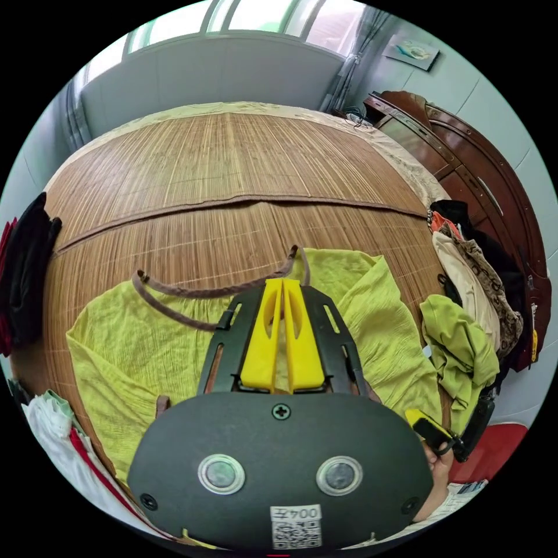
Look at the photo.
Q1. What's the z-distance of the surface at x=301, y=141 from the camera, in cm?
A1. I'd estimate 54.6 centimeters.

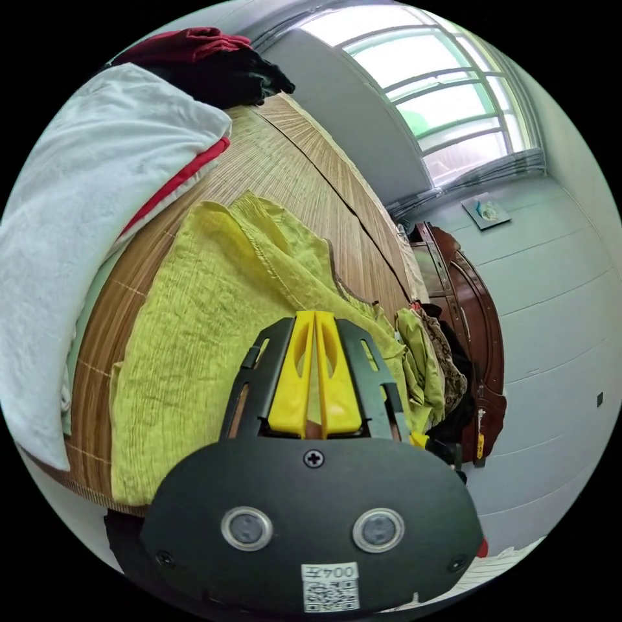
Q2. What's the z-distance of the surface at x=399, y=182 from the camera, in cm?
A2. I'd estimate 215.4 centimeters.

